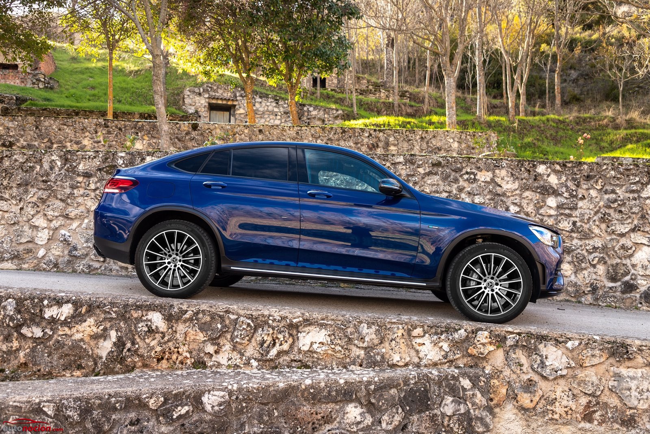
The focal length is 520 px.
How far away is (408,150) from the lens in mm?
15117

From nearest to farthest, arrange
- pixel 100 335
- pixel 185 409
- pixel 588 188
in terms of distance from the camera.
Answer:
pixel 185 409 < pixel 100 335 < pixel 588 188

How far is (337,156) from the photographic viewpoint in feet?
18.1

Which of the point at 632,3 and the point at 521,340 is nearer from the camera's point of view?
the point at 521,340

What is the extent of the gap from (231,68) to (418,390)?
1800 centimetres

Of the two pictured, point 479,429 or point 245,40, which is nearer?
point 479,429

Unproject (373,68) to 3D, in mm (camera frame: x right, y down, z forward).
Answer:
(4604, -14101, 49562)

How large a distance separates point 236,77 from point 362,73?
19.3m

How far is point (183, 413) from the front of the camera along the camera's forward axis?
388 centimetres

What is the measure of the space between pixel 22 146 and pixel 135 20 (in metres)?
4.90

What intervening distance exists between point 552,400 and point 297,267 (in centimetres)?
256

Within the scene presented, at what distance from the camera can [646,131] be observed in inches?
1048

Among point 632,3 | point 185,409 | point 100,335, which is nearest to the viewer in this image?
point 185,409

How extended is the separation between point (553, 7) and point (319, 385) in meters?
31.7

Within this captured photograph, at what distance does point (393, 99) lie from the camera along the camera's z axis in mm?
35594

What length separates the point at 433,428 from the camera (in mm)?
4336

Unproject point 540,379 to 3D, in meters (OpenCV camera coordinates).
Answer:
(1.88, 1.42, 4.55)

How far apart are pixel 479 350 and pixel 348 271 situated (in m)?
1.40

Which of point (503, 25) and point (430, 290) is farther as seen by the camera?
point (503, 25)

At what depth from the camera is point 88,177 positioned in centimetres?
767

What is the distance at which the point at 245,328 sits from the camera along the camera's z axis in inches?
181

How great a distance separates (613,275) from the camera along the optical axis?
7.23 metres

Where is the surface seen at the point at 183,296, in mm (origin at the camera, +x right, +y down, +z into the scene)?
(-1437, 802, 5289)
